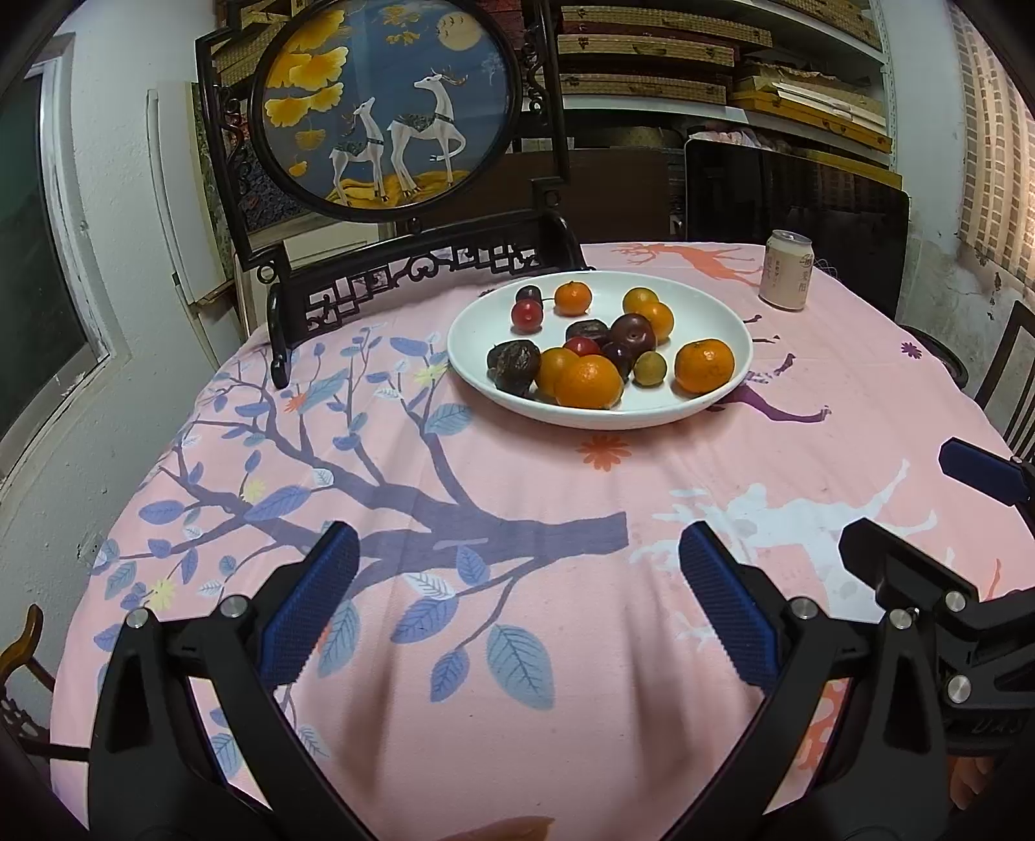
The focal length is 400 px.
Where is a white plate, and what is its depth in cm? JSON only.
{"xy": [702, 316], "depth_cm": 34.3}
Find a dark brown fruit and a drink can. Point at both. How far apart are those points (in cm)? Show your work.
Dark brown fruit: at (631, 328), depth ≈ 29.3 cm
Drink can: at (788, 252), depth ≈ 35.3 cm
Difference across the image ≈ 25.5 cm
Depth difference = 35.3 - 29.3 = 6.0 cm
Straight-line distance = √(difference across the image² + depth difference²) = √(25.5² + 6.0²) = 26.2 cm
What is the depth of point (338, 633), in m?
0.16
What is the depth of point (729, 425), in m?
0.26
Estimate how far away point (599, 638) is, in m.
0.16
